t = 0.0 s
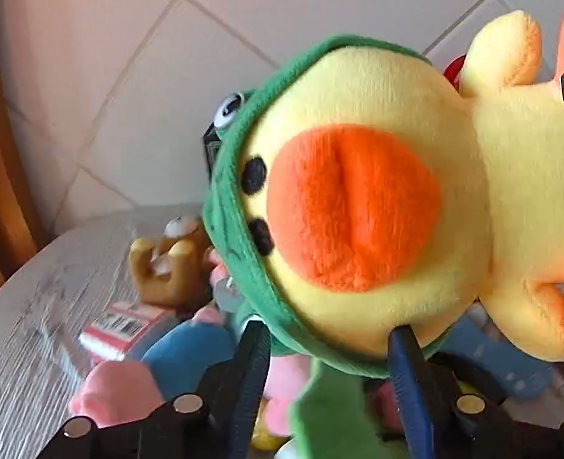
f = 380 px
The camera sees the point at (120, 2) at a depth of 57 centimeters.
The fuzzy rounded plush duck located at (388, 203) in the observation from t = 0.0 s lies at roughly 9 centimeters from the camera.
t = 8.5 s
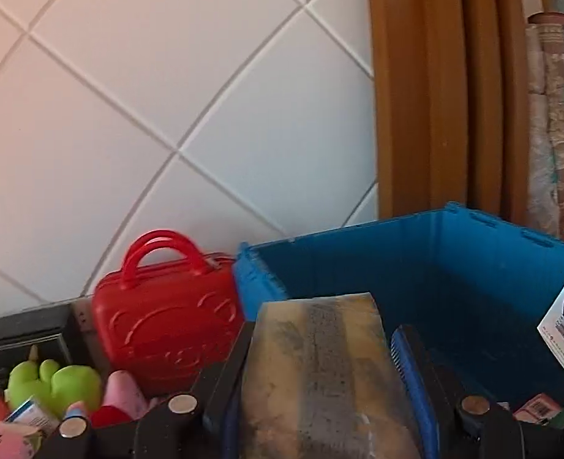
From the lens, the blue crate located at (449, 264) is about 64 centimeters away.
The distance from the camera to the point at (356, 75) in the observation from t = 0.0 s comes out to 10 centimeters.
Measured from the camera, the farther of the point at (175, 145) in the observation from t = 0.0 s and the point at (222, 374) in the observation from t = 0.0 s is the point at (175, 145) in the observation from t = 0.0 s.
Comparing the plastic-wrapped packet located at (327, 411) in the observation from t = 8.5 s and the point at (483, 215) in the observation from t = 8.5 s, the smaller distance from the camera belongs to the plastic-wrapped packet located at (327, 411) in the observation from t = 8.5 s.
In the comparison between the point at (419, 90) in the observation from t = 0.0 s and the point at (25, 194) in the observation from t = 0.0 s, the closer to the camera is the point at (419, 90) in the observation from t = 0.0 s.
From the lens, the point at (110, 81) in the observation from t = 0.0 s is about 65 centimeters away.
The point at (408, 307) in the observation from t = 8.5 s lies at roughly 65 centimeters from the camera.
